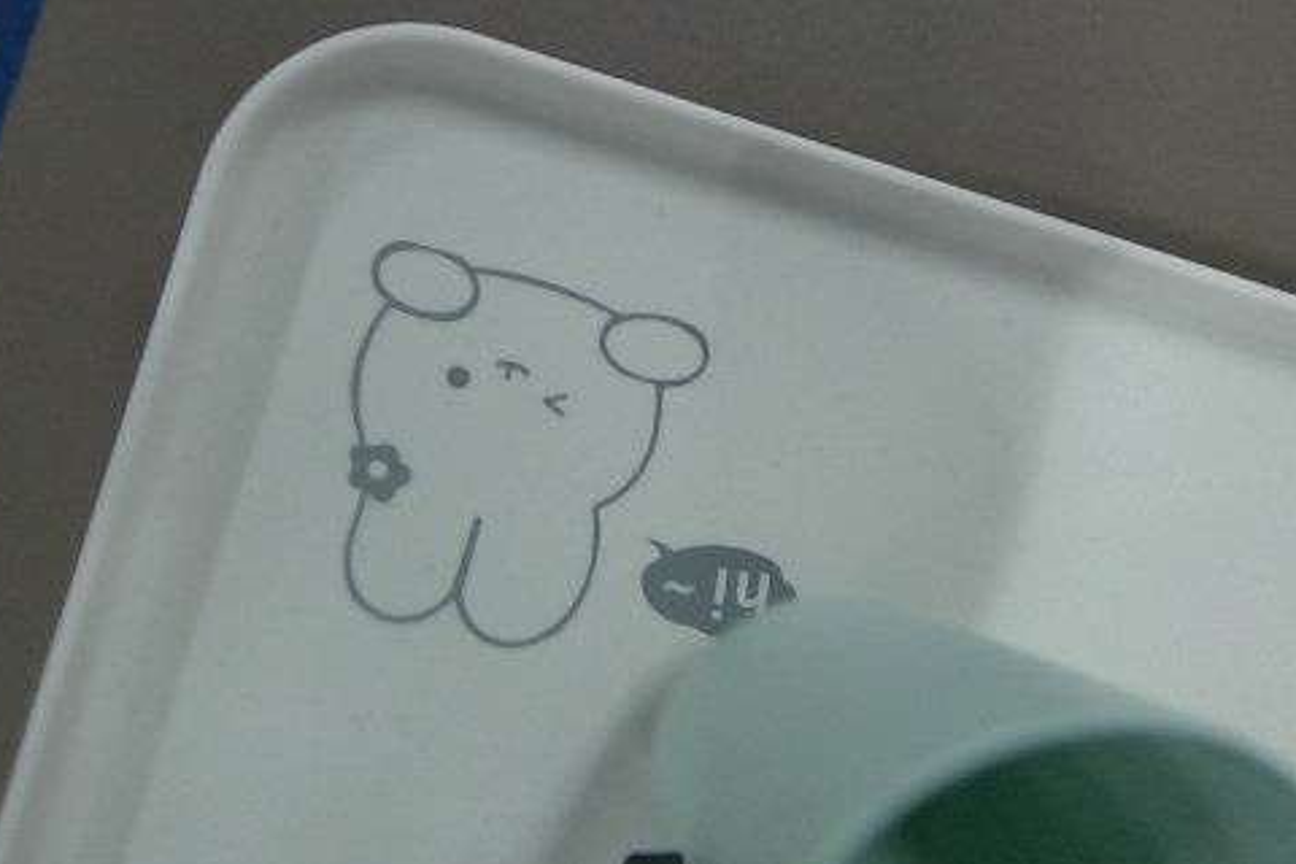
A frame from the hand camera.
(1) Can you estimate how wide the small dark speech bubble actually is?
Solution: 15 mm.
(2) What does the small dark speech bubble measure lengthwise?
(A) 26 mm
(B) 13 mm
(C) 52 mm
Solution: (A) 26 mm
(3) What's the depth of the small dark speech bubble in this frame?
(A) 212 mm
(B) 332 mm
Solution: (A) 212 mm
